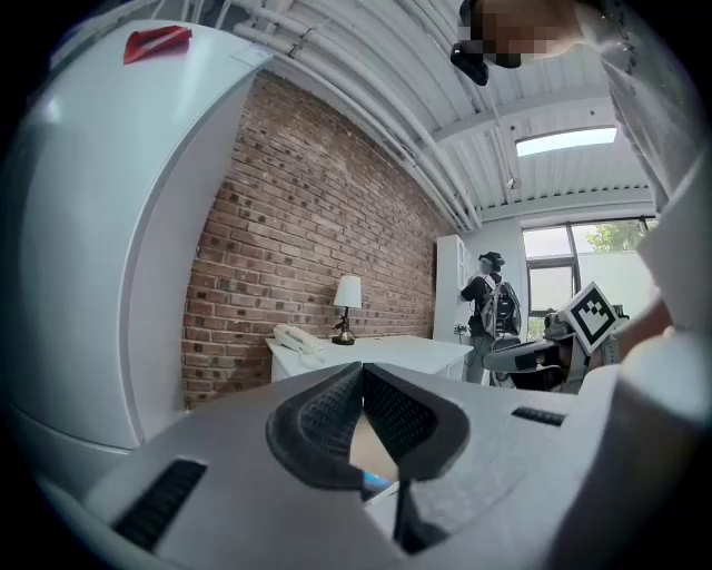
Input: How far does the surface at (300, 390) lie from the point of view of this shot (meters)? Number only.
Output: 0.073
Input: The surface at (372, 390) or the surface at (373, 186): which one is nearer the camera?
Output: surface at (372, 390)
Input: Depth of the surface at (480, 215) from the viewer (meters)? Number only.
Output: 2.457
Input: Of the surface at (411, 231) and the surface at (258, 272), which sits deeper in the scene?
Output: surface at (411, 231)
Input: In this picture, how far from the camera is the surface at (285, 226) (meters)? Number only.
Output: 0.820
